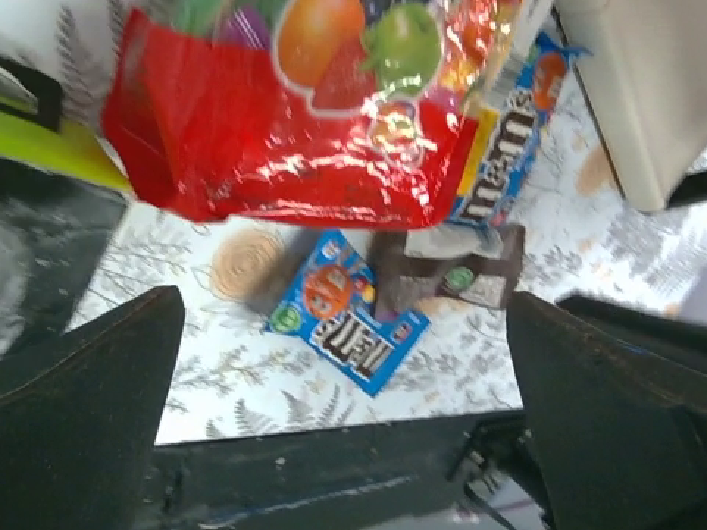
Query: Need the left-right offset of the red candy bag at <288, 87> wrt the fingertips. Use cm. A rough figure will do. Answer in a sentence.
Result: The lateral shift required before the jaws line up with the red candy bag at <288, 87> is 2cm to the left.
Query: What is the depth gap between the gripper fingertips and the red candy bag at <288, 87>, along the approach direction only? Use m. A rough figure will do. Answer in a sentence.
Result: The forward distance from the fingertips along the gripper's axis to the red candy bag at <288, 87> is 0.08m.
